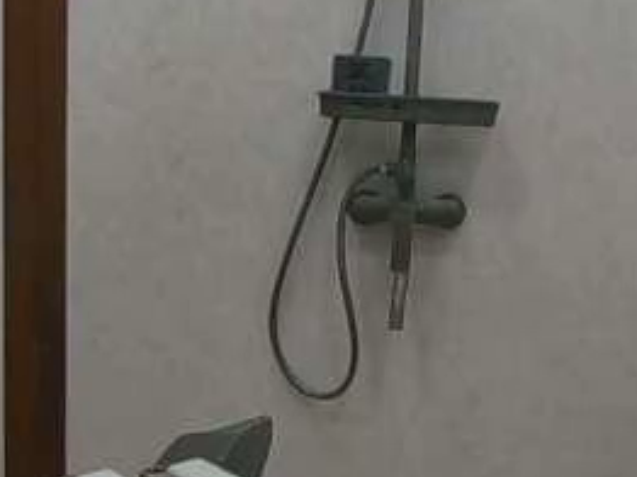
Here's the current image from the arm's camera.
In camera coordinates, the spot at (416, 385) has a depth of 5.4 feet.
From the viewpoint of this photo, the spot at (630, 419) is 5.3 feet away.
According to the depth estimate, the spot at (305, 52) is 5.3 feet from the camera.
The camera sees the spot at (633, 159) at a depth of 5.1 feet.
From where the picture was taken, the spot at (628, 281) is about 5.2 feet away.
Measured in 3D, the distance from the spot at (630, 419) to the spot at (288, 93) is 2.7 feet.
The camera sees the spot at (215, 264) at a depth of 5.5 feet.
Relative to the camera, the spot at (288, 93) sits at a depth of 5.4 feet.
